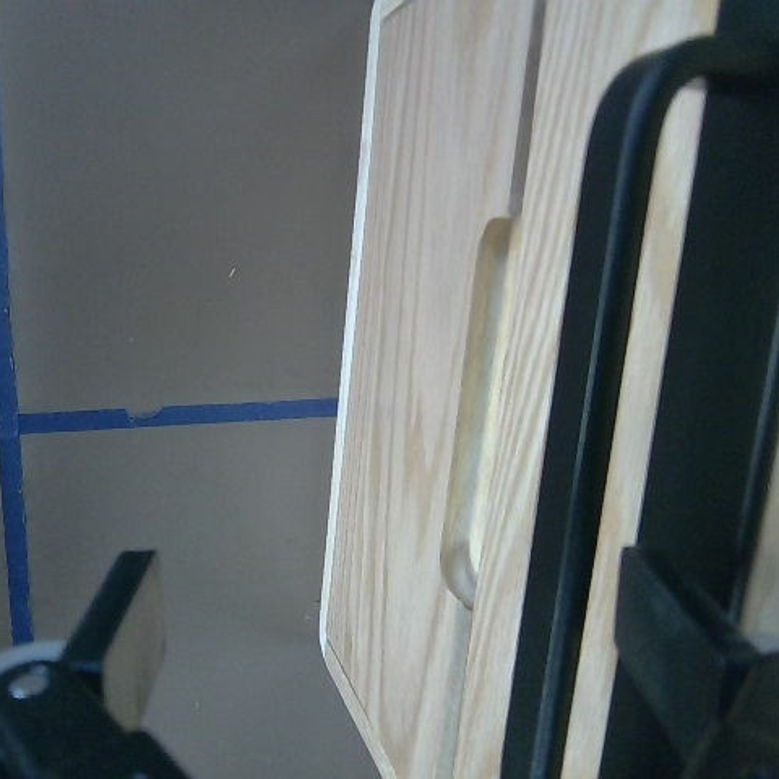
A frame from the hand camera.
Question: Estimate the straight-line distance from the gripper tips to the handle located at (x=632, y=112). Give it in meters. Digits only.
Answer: 0.098

